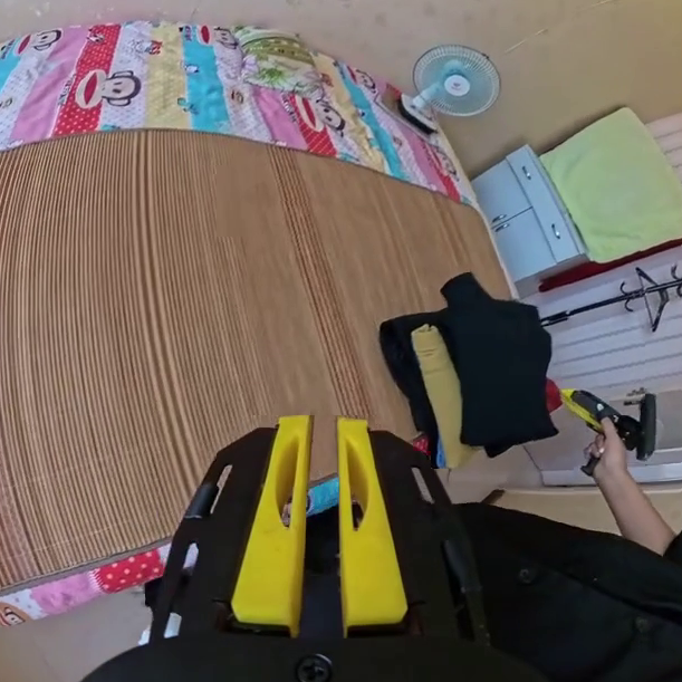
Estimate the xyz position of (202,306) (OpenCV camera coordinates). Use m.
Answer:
(-0.247, -0.071, 0.546)

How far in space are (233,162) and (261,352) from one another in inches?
19.51

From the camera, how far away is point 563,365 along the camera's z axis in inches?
89.60

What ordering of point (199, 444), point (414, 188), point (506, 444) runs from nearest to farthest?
point (199, 444) < point (506, 444) < point (414, 188)

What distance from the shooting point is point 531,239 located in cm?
208.9

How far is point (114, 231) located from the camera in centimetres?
49.2

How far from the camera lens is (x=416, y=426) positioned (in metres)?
0.71

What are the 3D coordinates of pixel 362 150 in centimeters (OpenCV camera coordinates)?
(7.8, -68.7, 104.8)

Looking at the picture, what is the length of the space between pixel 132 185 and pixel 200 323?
1.135 feet

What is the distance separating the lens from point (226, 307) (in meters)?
0.57

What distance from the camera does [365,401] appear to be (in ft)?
2.21

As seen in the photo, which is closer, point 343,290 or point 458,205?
point 343,290

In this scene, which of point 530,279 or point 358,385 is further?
point 530,279

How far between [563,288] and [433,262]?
6.202 feet

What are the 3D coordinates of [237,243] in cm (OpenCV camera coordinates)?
(-20.9, -20.8, 63.1)

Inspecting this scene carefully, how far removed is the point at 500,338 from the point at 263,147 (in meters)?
0.77

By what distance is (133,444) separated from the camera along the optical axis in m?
0.40

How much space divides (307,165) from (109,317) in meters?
0.67

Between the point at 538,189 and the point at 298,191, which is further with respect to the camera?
the point at 538,189

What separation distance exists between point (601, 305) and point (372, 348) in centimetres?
236.0

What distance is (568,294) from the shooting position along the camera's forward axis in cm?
218.9

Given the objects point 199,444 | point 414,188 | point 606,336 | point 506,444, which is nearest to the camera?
point 199,444

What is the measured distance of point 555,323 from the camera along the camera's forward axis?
228.9 centimetres
